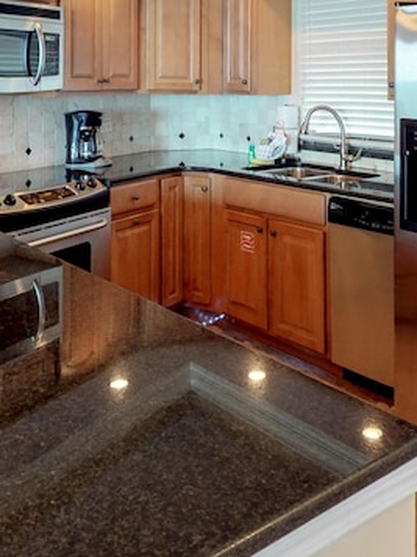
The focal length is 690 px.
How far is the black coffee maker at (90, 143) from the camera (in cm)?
412.9
